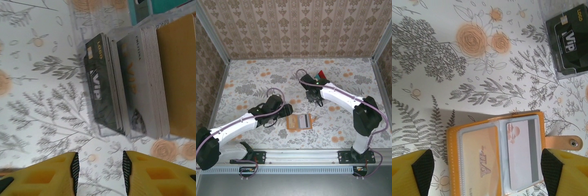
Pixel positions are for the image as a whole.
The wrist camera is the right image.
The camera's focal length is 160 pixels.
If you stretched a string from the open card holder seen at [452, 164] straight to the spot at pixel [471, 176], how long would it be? 25 mm
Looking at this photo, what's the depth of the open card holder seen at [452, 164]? 157 mm
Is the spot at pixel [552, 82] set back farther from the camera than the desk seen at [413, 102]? yes
